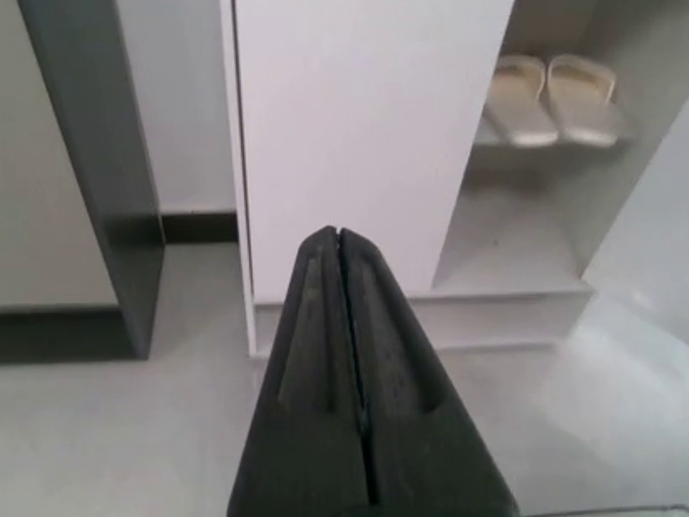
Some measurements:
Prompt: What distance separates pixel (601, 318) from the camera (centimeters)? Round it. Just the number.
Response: 107

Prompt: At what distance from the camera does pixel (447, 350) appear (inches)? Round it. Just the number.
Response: 38

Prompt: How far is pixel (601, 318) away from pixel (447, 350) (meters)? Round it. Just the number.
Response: 0.32

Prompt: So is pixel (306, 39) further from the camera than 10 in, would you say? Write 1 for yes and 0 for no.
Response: 1

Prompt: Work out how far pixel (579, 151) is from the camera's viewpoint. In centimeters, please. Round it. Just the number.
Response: 97

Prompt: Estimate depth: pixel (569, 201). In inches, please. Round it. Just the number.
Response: 39

